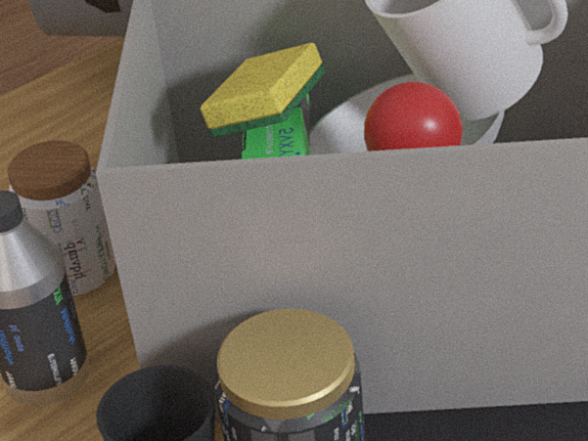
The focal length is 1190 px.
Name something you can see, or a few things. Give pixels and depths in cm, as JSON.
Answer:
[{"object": "cup", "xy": [161, 422], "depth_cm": 78.3}, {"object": "sponge", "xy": [263, 90], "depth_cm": 79.1}, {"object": "jar", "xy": [292, 416], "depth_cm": 68.8}, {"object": "bottle", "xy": [25, 304], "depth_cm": 80.3}]

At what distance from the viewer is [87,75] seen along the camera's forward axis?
1218 millimetres

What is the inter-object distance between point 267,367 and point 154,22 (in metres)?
0.334

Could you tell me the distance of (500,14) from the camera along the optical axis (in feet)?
2.595

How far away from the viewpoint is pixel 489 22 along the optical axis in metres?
0.786

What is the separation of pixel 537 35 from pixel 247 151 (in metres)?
0.216

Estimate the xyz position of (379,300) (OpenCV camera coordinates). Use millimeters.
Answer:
(55, 52, 762)

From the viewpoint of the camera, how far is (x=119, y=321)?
3.037ft

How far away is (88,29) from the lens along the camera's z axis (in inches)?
46.11

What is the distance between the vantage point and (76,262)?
3.040 feet

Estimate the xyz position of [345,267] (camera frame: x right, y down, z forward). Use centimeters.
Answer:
(3.3, 2.9, 74.4)

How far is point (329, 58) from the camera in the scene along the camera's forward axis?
944 mm

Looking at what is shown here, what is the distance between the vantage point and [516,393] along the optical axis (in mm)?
816

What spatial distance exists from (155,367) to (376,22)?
33.3 cm
